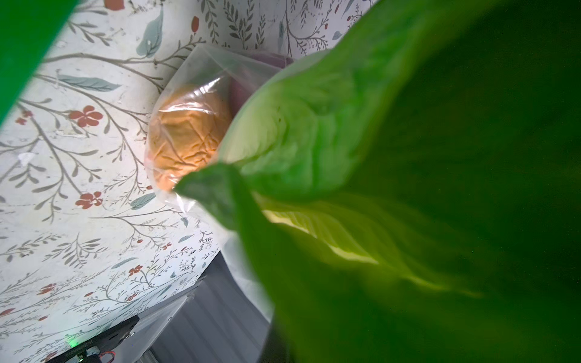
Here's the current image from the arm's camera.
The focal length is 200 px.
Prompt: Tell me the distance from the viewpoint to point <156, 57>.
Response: roughly 146 mm

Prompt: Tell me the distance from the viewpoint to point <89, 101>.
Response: roughly 132 mm

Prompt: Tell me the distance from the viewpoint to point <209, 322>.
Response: roughly 594 mm

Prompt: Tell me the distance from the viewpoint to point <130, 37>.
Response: roughly 128 mm

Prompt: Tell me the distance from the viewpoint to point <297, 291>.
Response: roughly 61 mm

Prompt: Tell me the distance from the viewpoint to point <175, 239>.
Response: roughly 328 mm

